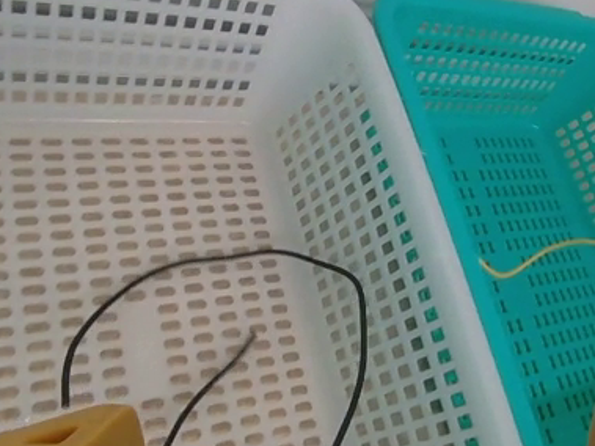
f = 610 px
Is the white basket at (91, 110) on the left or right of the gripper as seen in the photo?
Left.
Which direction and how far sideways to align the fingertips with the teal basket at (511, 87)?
Right: 12.2 cm.
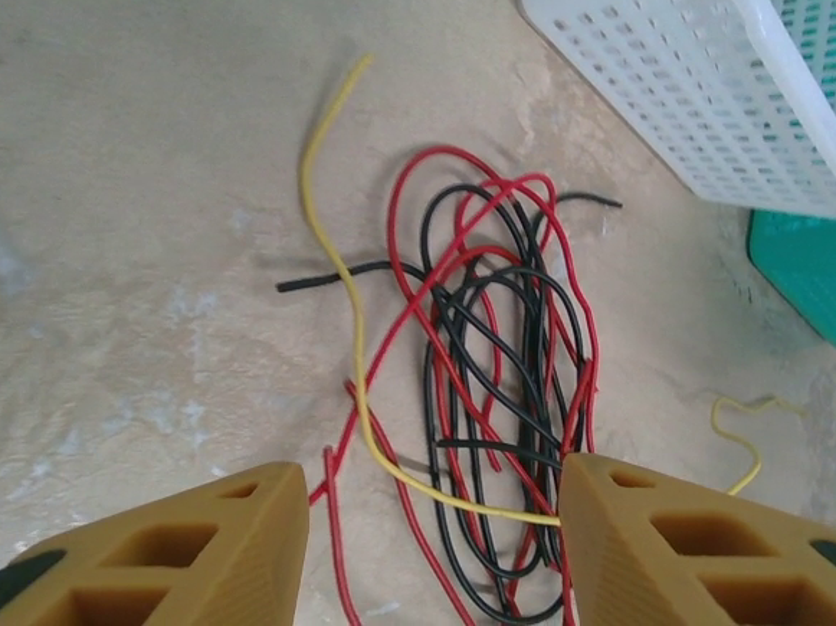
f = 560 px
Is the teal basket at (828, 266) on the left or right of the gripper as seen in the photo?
Right.
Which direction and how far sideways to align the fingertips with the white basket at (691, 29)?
Right: 9.9 cm.
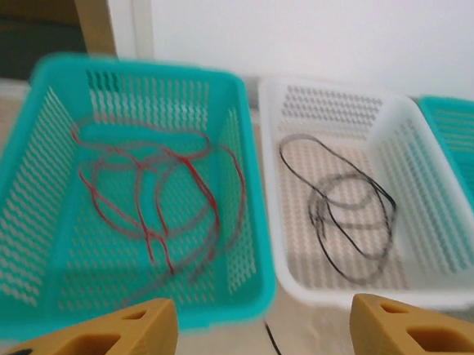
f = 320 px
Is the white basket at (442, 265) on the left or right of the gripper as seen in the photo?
Right.
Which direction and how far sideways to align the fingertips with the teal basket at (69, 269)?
Left: 21.8 cm.
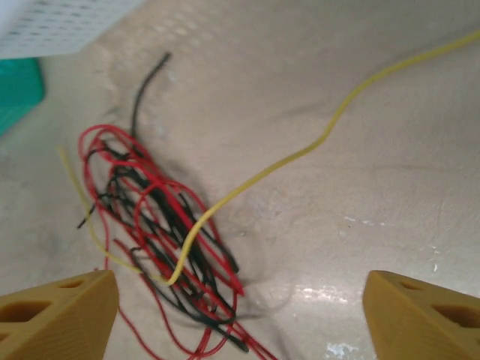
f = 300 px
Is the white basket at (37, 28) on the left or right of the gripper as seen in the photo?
Left.
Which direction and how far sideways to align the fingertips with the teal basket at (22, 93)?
Left: 22.7 cm.
